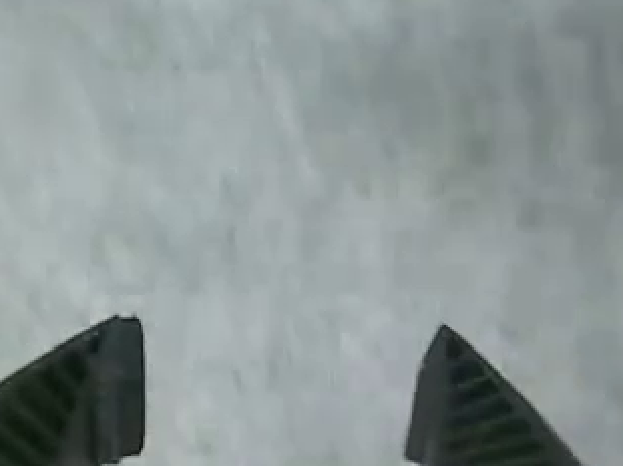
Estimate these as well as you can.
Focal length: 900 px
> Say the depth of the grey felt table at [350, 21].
About 0.181 m.
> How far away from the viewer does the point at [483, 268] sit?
About 0.204 m.
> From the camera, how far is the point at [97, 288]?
About 0.196 m.
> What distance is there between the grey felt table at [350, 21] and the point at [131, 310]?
About 0.078 m.
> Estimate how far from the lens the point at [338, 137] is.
About 0.190 m.
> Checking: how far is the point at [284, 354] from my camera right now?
About 0.207 m.
